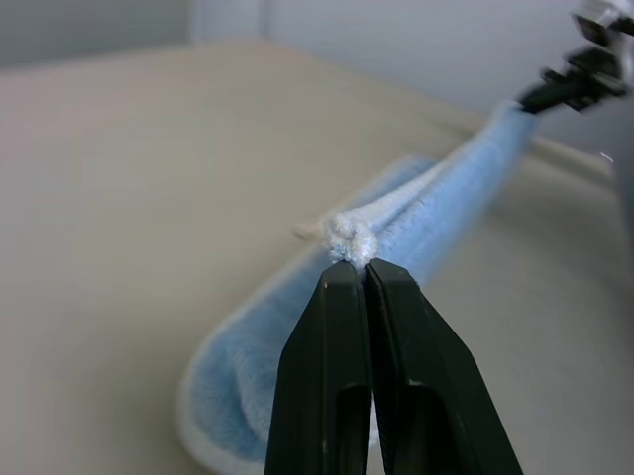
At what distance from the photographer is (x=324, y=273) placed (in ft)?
0.274

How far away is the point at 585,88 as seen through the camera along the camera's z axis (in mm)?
356

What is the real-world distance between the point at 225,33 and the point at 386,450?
0.941 meters

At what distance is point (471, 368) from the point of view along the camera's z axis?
6.3 cm

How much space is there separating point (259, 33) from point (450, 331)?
0.905 meters

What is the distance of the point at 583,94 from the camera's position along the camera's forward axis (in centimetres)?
36.0

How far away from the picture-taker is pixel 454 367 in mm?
62

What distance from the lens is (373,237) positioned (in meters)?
0.103

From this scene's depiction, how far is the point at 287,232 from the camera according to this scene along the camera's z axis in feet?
0.987

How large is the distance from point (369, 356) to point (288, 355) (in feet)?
0.045

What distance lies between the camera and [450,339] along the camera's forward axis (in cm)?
6.7

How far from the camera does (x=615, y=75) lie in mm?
339

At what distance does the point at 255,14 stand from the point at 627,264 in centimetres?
80.3

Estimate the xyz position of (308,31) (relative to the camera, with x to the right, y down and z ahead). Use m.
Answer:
(-0.018, -0.435, 0.807)

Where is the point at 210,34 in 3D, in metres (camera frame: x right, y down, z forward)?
(-0.234, -0.453, 0.851)

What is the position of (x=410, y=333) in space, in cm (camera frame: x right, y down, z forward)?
(1.6, 1.6, 6.6)

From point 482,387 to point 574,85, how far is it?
1.318 ft
